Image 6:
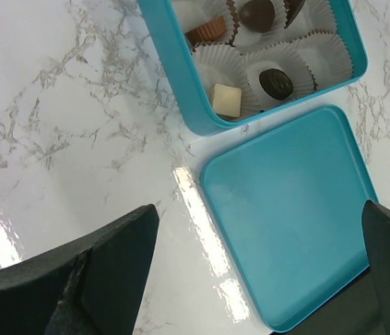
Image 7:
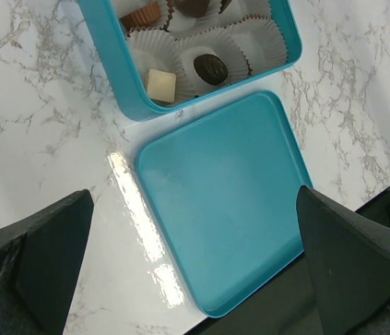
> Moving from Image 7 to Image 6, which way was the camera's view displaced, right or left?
left
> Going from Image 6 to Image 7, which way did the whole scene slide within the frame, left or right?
left
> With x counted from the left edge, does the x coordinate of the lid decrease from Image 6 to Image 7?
yes
